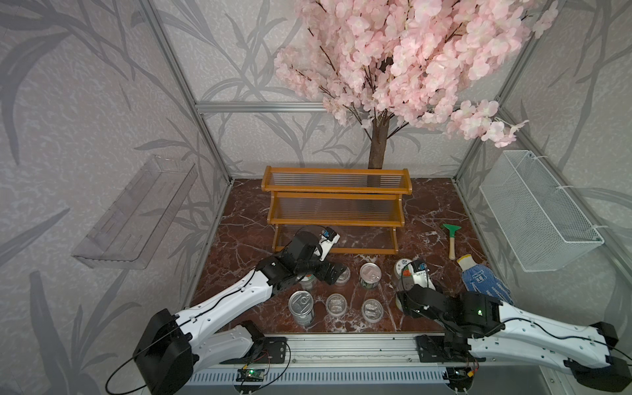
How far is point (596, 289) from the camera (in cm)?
62.4
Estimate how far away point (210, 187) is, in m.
1.133
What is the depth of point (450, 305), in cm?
54.1
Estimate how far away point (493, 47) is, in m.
0.424
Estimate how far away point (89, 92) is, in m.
0.570
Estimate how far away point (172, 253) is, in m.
0.867
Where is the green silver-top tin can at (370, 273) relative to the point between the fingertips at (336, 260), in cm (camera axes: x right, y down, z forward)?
12.2, 6.2, 6.4
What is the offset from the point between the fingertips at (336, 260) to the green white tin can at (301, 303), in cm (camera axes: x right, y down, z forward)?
-10.6, 11.8, -5.5
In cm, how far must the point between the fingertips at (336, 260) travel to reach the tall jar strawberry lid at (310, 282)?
12.5
